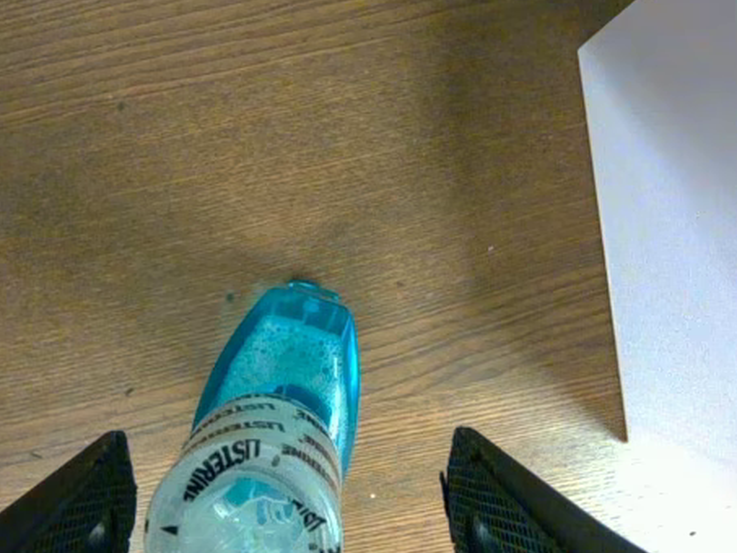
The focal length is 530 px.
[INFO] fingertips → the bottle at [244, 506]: 19mm
